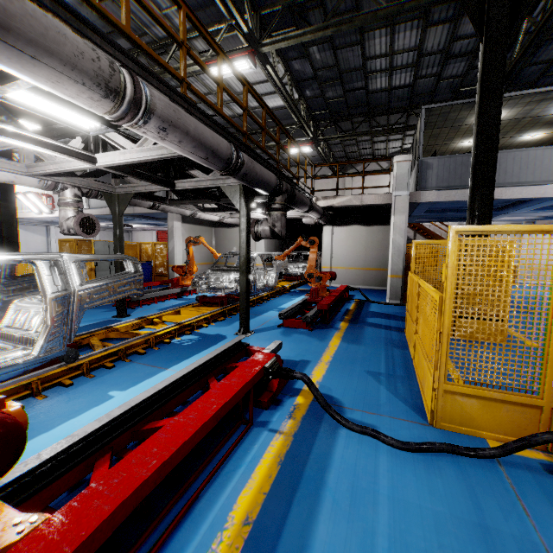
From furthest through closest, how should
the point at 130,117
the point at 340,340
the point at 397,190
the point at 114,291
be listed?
the point at 397,190 → the point at 340,340 → the point at 114,291 → the point at 130,117

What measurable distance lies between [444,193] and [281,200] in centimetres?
680

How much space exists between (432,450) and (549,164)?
35.6 ft

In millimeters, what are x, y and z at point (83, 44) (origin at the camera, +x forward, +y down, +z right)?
(2217, -1860, -1548)

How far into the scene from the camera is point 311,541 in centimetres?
188

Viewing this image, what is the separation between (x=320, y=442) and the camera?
9.34ft

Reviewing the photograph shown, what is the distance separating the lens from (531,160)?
354 inches

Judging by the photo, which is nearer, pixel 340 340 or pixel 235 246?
pixel 340 340

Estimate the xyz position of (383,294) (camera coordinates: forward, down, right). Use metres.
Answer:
(12.77, 0.82, 4.93)

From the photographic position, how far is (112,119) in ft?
9.02

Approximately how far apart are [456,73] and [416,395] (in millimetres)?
13405

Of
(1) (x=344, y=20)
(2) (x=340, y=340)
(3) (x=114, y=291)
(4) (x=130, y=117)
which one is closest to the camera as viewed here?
(4) (x=130, y=117)

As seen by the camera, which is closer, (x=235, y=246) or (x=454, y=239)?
(x=454, y=239)

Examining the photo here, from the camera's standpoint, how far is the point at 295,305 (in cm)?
794

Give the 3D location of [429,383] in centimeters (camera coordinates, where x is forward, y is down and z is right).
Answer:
(347, 134, 191)

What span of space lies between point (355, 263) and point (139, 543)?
14.1m

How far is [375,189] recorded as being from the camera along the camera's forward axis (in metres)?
21.6

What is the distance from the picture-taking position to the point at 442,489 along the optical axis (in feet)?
7.58

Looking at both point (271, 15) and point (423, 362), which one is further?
point (271, 15)

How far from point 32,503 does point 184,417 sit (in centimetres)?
111

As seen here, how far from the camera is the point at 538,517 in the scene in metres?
2.08

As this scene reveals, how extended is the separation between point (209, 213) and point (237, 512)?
35.1 ft

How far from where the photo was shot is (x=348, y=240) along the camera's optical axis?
48.4 ft
